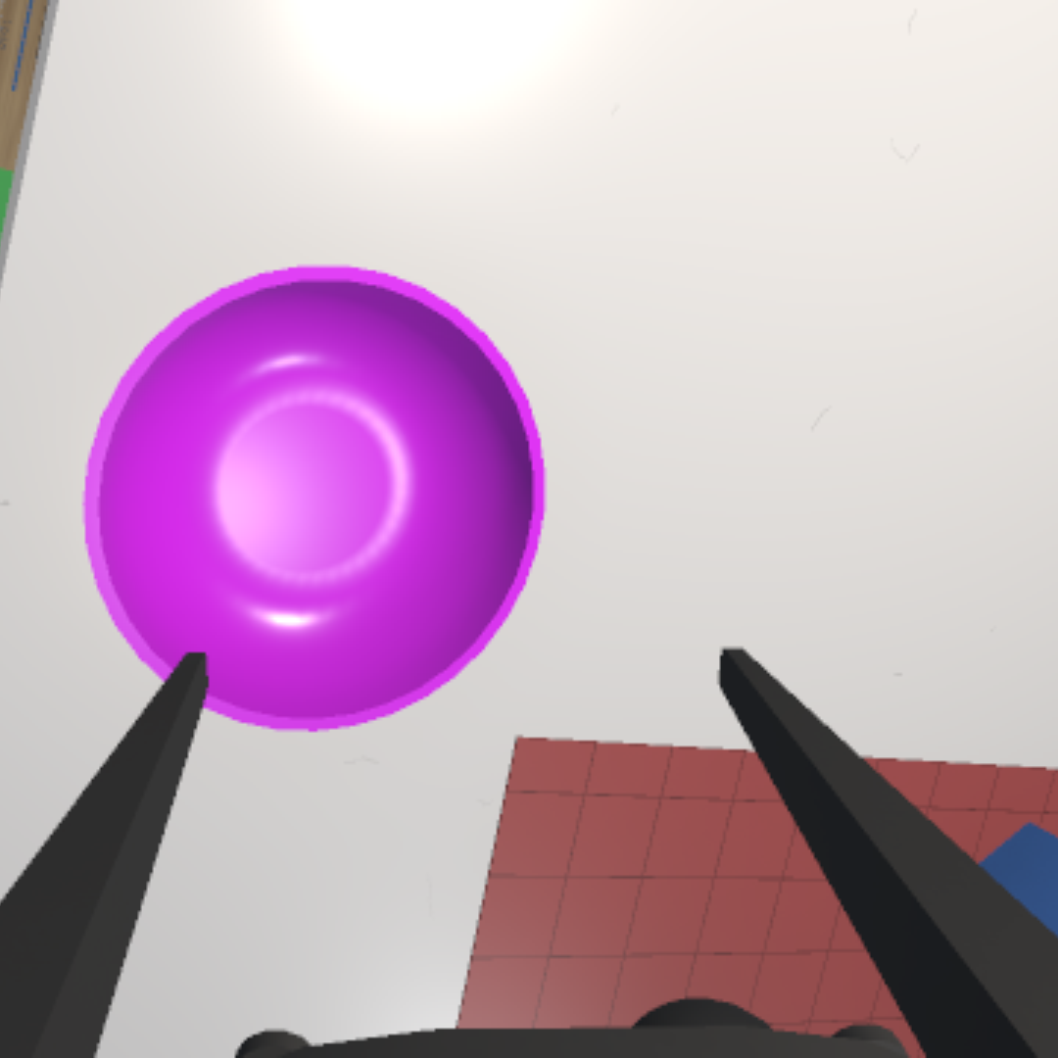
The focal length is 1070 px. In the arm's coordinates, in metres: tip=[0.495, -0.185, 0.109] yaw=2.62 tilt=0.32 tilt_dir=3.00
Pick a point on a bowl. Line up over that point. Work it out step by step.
Bowl: pixel (315, 495)
Going straight down, the gripper lands at: (298, 517)
Gap right in the picture ≈ 0.005 m
Gap up in the picture ≈ 0.005 m
Picture right, in the arm's axes = (cos(yaw), sin(yaw)) = (cos(2.62), sin(2.62)) = (-0.867, 0.498)
Picture up, in the arm's axes = (-sin(yaw), cos(yaw)) = (-0.498, -0.867)
Move = gap right · picture right + gap up · picture up = 0.005 · (-0.867, 0.498) + 0.005 · (-0.498, -0.867) = (-0.007, -0.002) m
Target = tip + move = (0.495, -0.185) + (-0.007, -0.002) = (0.488, -0.187) m
Distance to move = √((-0.007)² + (-0.002)²) = 0.007 m
Already lined up (within 0.02 m)? 0.007 < 0.02, so yes
